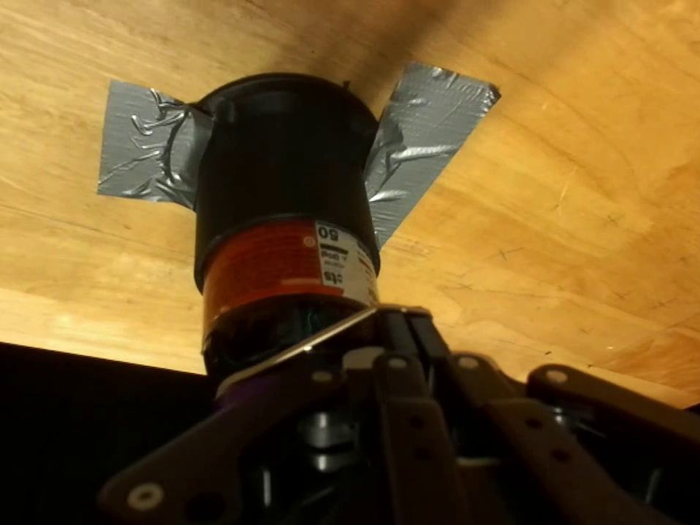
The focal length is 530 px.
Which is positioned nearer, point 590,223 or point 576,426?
point 576,426

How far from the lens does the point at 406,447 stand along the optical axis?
9.1 cm

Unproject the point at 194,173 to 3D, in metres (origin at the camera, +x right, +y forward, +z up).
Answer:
(-0.076, 0.255, 0.044)

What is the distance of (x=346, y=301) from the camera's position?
0.186m

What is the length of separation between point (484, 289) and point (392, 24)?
23.1 cm

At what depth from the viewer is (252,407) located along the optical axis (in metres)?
0.107

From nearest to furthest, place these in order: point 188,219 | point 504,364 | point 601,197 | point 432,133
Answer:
point 432,133
point 188,219
point 601,197
point 504,364

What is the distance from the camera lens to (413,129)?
0.263 metres

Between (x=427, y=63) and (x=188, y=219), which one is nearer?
(x=427, y=63)

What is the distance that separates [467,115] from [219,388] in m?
0.175

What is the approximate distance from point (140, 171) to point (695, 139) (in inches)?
11.37

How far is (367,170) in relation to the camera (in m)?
0.273

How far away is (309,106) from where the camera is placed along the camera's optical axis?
0.232m

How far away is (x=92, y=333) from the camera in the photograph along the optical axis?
372 mm

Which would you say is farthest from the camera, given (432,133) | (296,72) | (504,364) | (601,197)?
(504,364)

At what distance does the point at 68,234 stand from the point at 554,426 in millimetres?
275

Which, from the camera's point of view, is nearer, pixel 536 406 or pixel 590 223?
pixel 536 406

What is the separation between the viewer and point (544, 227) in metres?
0.348

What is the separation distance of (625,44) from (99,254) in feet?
0.943

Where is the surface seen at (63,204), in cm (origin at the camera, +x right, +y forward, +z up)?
(-15.1, 27.0, 3.1)

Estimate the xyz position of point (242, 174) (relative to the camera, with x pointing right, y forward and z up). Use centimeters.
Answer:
(-4.3, 21.2, 3.5)

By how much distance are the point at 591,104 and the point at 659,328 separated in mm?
300

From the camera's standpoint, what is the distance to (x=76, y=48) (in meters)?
0.204
